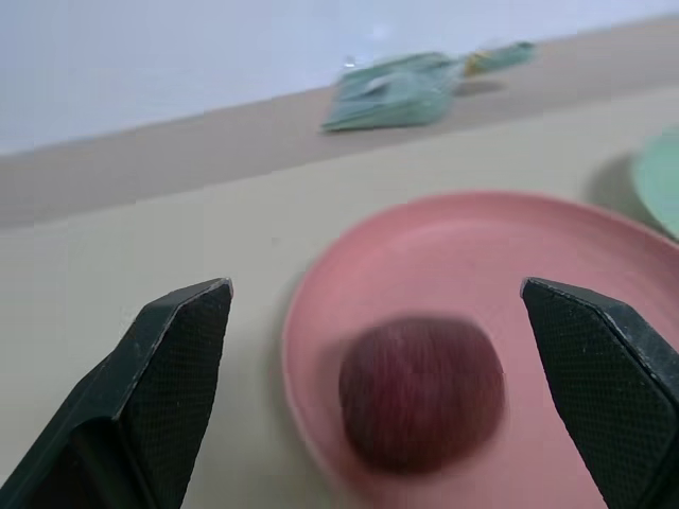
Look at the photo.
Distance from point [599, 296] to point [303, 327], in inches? 5.7in
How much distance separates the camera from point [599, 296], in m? 0.082m
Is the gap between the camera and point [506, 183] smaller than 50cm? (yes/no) yes
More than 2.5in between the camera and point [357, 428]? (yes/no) yes
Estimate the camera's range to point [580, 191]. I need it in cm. 27.2cm
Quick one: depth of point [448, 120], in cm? 40.0cm
